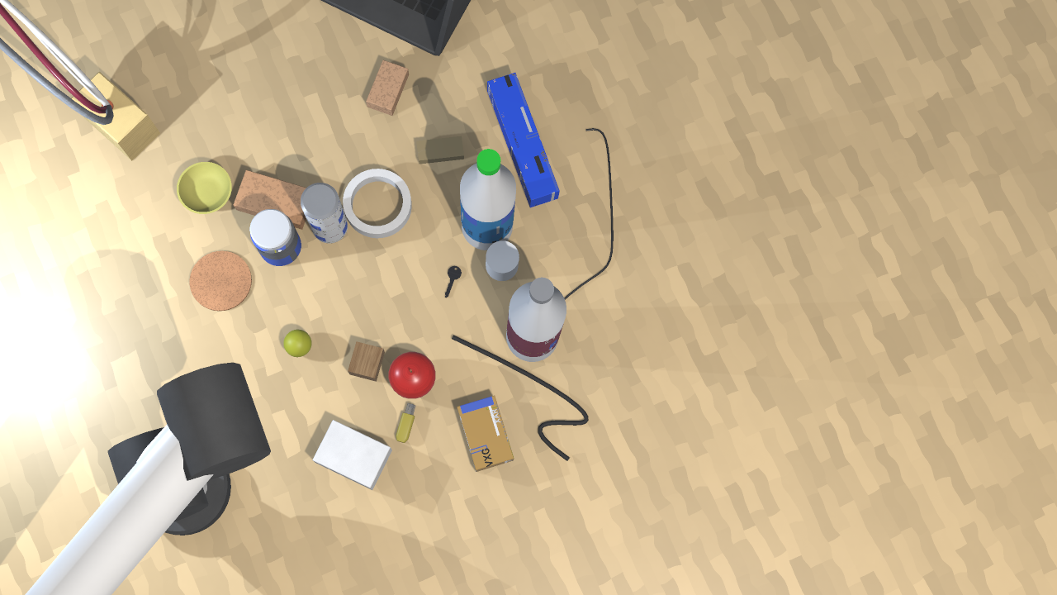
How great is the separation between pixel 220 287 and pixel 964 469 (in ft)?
3.627

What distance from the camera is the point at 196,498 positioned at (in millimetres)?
1669

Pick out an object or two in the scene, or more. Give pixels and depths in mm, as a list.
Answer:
- bowl (204, 188): 1948 mm

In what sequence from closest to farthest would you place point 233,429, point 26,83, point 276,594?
point 233,429
point 276,594
point 26,83

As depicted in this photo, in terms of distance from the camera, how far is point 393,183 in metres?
1.947

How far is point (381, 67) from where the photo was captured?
1.978 m

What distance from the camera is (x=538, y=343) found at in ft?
5.817

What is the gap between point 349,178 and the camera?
196.4cm

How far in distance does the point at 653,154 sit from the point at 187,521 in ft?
2.813

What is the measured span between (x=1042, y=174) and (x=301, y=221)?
3.665 feet

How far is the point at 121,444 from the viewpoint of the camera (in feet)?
5.456

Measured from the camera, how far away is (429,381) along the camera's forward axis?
185.2 cm

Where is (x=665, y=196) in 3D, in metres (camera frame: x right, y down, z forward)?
(0.206, -0.151, 1.976)

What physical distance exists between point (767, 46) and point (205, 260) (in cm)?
91.0

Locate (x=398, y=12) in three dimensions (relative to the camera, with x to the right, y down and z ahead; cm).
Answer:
(-19.8, -43.4, 201.3)

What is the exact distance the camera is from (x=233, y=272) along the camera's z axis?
192.2 centimetres

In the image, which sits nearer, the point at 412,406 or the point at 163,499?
the point at 163,499

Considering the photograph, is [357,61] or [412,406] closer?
[412,406]
